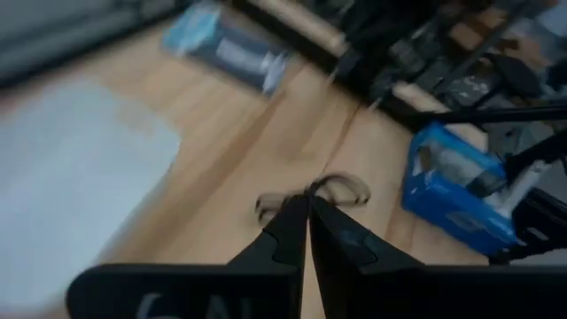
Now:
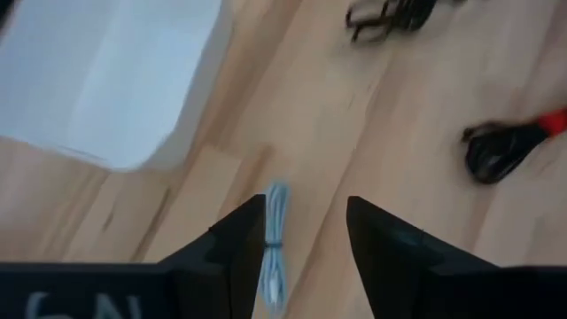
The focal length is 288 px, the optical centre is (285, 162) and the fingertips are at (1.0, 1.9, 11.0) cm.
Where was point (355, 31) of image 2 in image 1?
[261, 212]
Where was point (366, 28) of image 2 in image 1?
[269, 212]
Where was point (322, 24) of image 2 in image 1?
[237, 202]
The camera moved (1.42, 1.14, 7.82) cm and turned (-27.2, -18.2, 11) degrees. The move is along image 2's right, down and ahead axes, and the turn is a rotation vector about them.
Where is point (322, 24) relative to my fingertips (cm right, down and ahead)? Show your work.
In image 1: (237, 202)
Lens distortion: small
Corrected for the turn = (237, 202) rotated by (27.2, 18.2, -11) degrees = (325, 61)
Disparity in y = 61 - 24 = 37 px
Pixels from centre = 61 - 162 = -101 px
Depth = (focal length * move down - pixels from centre * move ahead) / disparity = (288 * 1.14 - (-101) * 7.82) / 37 = (328.32 - (-789.82)) / 37 = 1118.14 / 37 = 30.2 cm
Right of the camera = (x - centre x) * depth / focal length = (322 - 285) * 30.2 / 288 = 3.9 cm
Down from the camera = (y - centre y) * depth / focal length = (24 - 162) * 30.2 / 288 = -14.5 cm
Offset = (right, down, depth) - fingertips = (3.9, -14.5, 30.2) - (1.0, 1.9, 11.0) = (2.9, -16.4, 19.2) cm
Between the fingers? no
